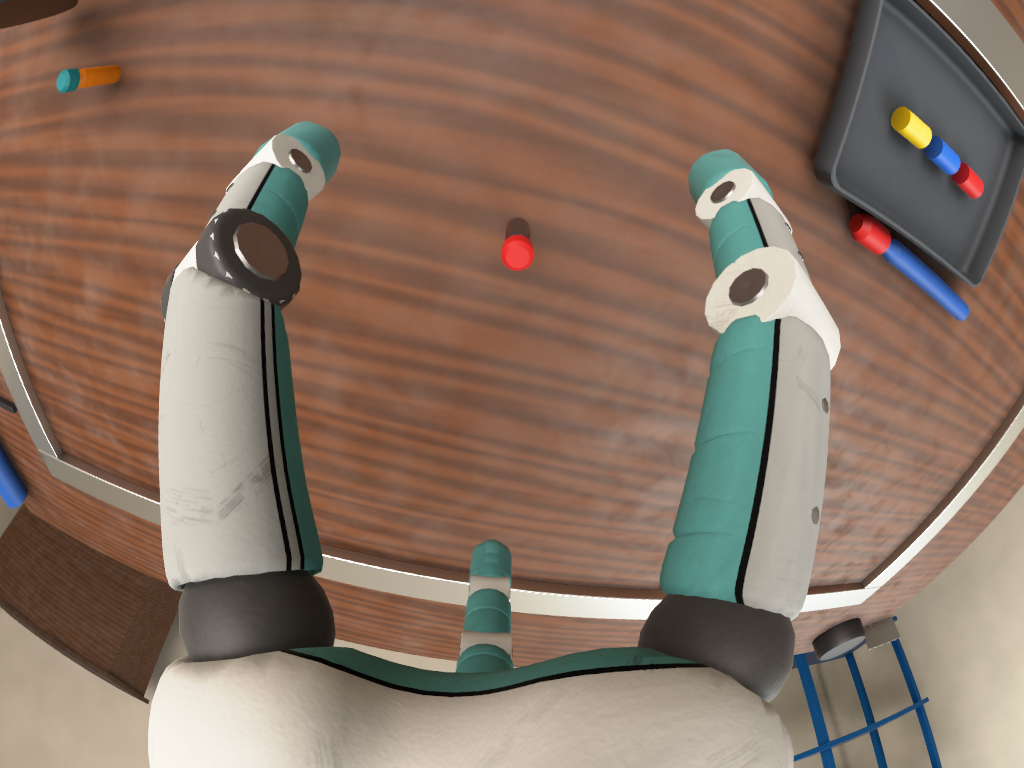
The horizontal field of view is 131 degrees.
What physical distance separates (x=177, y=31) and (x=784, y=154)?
342mm

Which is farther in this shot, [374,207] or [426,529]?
[426,529]

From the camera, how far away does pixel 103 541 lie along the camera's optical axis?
463mm

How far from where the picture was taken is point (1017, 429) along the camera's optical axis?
287 mm

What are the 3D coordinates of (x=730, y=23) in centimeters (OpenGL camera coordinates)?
(10.7, 17.6, -15.1)

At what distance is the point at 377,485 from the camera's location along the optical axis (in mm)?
336

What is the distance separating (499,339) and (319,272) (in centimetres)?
11.2

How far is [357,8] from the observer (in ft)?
0.500

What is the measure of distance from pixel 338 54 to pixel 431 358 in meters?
0.181

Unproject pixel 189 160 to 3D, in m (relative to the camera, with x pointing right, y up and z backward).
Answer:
(-0.187, 0.129, -0.190)

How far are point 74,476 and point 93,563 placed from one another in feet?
5.261

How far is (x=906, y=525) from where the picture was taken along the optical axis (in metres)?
0.394

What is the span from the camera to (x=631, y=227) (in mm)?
219

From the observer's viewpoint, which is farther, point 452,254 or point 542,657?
point 542,657

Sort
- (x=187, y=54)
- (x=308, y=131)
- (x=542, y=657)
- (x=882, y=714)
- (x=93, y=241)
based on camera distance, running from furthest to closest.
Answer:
(x=882, y=714) > (x=542, y=657) > (x=93, y=241) > (x=187, y=54) > (x=308, y=131)

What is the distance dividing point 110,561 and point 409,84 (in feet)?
6.949

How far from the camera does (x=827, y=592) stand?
45.0 cm

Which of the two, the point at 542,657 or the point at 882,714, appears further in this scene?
the point at 882,714

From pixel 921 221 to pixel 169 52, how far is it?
0.464 m

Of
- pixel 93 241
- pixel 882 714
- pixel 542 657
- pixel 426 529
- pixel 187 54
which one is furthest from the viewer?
pixel 882 714

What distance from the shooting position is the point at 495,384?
278mm

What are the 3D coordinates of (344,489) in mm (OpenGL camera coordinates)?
(-136, -86, -340)

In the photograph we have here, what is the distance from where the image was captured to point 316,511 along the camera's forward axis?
1.181ft
